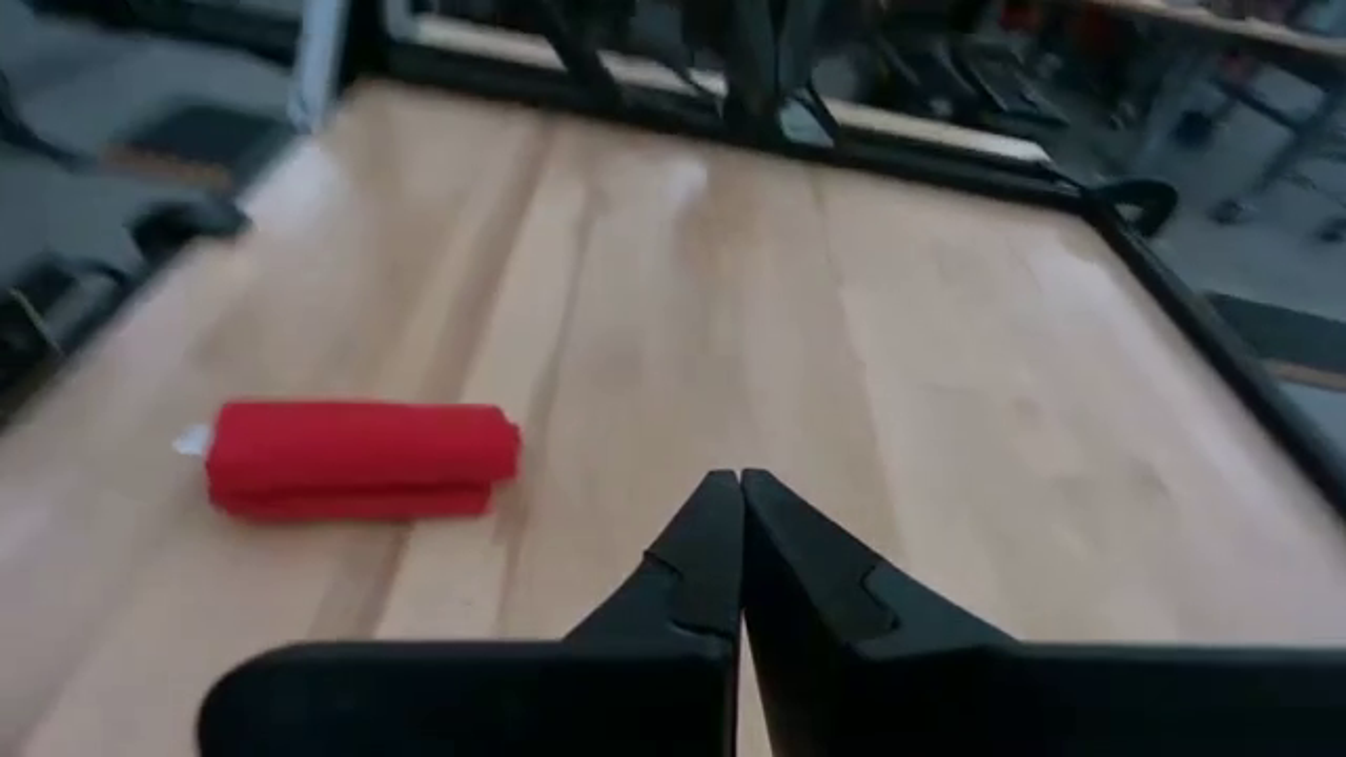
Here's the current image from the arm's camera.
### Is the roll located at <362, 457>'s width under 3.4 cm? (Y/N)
N

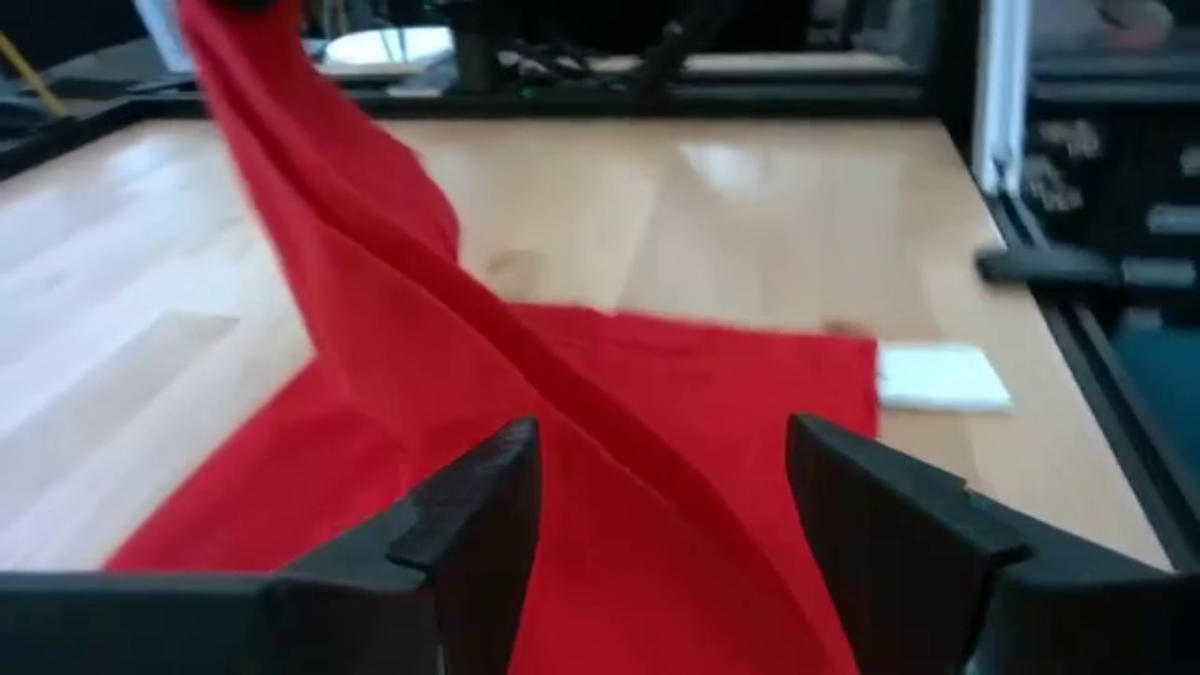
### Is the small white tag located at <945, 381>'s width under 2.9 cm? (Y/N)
N

